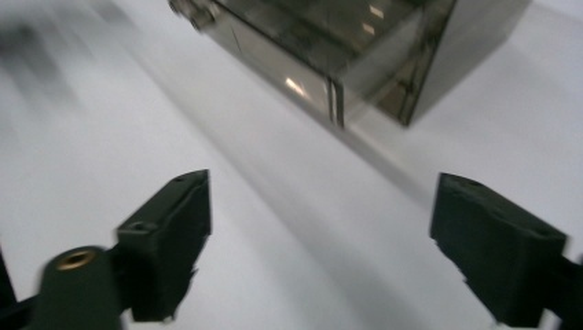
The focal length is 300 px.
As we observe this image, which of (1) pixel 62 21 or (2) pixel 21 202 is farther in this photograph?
(1) pixel 62 21

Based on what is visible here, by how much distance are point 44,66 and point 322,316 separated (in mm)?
349

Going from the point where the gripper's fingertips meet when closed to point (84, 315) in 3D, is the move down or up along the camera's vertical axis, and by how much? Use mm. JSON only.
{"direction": "down", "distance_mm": 18}

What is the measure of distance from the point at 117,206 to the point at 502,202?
225mm

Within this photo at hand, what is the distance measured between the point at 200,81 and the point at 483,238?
0.807 ft

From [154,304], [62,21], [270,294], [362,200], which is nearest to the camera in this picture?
[154,304]

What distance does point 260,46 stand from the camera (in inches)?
5.69

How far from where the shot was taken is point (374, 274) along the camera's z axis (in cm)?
17.2

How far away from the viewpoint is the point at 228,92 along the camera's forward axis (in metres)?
0.253

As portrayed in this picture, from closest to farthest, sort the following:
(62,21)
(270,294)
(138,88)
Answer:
1. (270,294)
2. (138,88)
3. (62,21)

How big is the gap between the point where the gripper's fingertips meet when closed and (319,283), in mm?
88

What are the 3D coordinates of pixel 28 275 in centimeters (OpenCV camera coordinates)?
(-17.3, 7.3, 19.5)

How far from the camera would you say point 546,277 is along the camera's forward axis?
0.063 m

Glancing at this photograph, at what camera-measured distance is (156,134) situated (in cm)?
24.1

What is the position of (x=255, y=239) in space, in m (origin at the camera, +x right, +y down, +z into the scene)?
(-0.023, 0.048, 0.190)

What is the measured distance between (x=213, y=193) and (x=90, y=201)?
0.094 metres

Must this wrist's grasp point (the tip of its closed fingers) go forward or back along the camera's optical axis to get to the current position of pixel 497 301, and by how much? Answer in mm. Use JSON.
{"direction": "back", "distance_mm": 42}

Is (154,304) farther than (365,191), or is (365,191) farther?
(365,191)

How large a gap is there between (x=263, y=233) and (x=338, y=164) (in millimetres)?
70

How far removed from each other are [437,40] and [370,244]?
11.8 centimetres

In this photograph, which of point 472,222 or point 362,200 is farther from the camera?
point 362,200

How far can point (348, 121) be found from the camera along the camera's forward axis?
0.137 meters

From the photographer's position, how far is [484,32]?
0.635 ft

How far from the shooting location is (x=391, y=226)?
185mm

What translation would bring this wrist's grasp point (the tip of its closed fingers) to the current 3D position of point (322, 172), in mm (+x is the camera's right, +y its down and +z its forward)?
(13, -1, 95)

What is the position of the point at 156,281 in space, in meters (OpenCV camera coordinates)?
(-0.030, 0.026, 0.065)

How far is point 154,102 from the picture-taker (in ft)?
0.844
